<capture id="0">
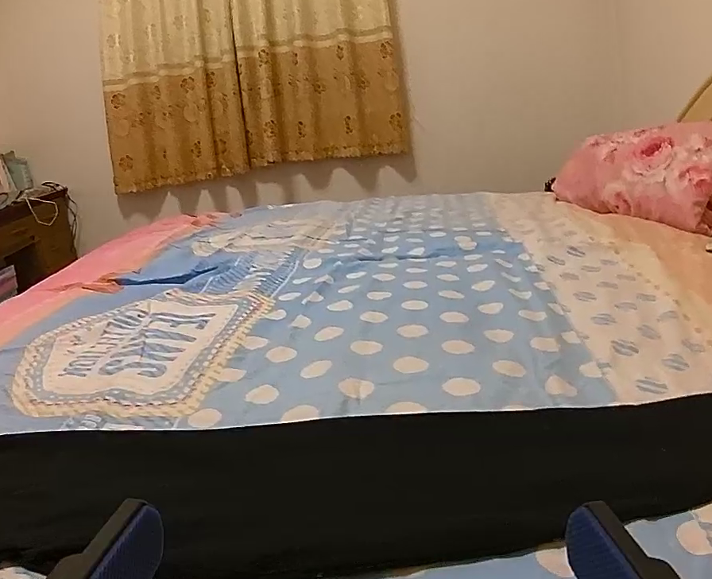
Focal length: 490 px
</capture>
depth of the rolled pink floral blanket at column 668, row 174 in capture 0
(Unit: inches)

36.1 inches.

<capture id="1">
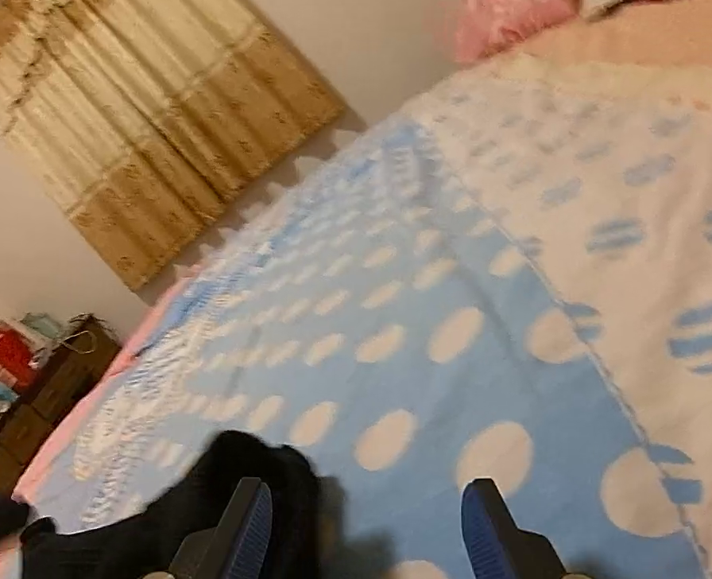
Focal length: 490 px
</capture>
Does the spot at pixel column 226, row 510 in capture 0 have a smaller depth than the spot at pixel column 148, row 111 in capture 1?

Yes.

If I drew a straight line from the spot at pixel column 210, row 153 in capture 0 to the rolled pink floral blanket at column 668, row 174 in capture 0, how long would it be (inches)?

76.6 inches.

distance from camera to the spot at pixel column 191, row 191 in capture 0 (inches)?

93.3 inches.

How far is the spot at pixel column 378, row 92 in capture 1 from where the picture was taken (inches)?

87.2 inches.

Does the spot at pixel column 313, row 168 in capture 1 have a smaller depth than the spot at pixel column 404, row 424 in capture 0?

No.

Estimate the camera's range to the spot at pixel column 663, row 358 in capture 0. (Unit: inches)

16.1 inches.

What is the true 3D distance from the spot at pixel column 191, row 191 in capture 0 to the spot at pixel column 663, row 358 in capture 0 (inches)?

92.0 inches.

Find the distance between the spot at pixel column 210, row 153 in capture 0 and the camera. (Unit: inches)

87.7 inches.

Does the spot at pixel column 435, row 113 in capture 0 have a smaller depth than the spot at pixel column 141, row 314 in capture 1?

Yes.

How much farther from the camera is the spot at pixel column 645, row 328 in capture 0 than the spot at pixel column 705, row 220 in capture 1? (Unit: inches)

12.0 inches.

